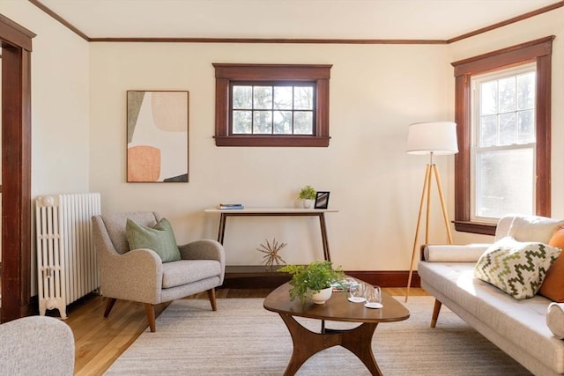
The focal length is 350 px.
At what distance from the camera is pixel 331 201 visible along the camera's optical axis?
3693mm

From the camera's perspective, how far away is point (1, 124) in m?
2.88

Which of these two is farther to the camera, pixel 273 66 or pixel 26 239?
pixel 273 66

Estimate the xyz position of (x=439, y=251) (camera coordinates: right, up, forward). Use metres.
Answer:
(1.20, -0.48, 2.68)

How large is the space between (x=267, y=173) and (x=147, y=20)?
183 cm

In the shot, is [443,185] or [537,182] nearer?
[537,182]

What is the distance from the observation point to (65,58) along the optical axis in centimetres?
326

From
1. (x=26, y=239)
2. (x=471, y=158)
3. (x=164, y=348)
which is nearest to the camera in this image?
(x=164, y=348)

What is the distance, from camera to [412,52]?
370 centimetres

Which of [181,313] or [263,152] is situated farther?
[263,152]

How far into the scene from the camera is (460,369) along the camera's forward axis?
6.68ft

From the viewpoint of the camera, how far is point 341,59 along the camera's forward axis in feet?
12.1

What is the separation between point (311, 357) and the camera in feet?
6.81

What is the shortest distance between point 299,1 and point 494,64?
195 centimetres

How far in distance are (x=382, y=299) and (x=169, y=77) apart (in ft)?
9.83

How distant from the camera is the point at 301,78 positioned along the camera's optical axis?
12.1ft

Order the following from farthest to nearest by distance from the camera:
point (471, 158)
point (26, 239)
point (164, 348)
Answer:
point (471, 158), point (26, 239), point (164, 348)

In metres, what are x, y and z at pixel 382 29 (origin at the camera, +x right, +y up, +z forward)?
(0.99, 1.55, 3.44)

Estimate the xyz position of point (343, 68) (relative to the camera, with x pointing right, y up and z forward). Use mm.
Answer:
(645, 1262, 3699)

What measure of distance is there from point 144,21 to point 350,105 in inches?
84.9

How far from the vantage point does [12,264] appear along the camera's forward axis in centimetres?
268

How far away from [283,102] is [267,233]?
141 centimetres

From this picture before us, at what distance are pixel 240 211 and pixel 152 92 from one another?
158 centimetres
